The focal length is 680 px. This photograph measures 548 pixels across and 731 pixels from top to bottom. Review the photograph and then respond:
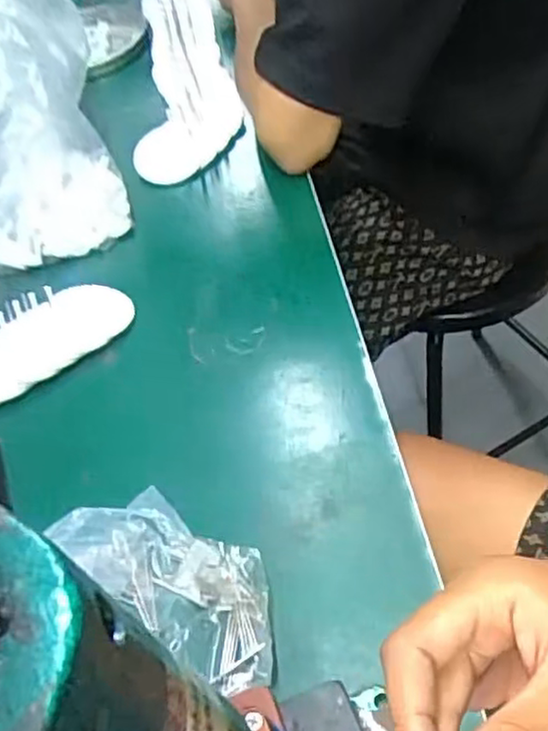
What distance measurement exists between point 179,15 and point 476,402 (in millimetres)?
809

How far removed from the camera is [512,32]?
0.690m

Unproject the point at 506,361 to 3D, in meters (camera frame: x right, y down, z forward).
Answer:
(0.449, -0.002, 1.307)

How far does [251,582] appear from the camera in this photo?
0.375m

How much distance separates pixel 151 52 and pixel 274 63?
0.879 feet

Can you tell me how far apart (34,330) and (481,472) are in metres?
0.371

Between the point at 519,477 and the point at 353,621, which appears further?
the point at 519,477

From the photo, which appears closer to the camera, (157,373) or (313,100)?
(157,373)

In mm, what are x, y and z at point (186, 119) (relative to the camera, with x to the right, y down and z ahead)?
(-71, -204, 687)

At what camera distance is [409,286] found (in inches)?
33.74

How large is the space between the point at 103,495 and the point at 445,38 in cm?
47.5

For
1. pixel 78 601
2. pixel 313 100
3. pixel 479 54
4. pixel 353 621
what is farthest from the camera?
pixel 479 54

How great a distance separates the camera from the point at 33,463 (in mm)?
488

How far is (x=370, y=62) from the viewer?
61.2 centimetres

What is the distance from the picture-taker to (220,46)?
81.1cm

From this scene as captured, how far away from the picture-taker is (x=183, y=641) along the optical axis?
368mm

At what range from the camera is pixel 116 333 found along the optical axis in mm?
543

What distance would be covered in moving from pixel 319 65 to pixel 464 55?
161 millimetres

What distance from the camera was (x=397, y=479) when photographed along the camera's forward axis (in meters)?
0.410

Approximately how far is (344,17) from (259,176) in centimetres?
14.0

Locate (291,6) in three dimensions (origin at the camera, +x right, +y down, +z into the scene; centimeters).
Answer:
(1.8, -24.4, 56.3)

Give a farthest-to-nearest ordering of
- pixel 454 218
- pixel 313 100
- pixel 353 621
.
pixel 454 218, pixel 313 100, pixel 353 621

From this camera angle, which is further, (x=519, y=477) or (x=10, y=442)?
(x=519, y=477)
